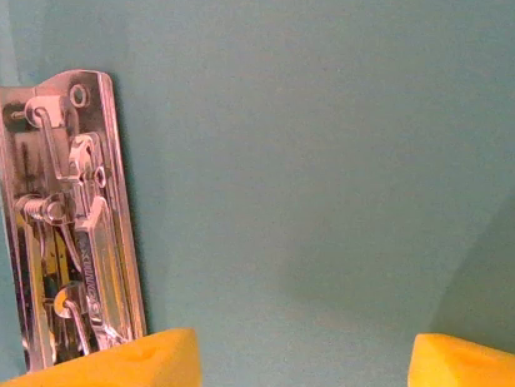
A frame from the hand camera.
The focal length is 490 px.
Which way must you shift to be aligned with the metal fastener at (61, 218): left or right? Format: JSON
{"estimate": "left"}
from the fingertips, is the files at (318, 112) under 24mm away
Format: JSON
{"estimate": false}
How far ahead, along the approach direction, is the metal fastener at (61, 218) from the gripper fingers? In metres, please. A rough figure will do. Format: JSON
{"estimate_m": 0.03}
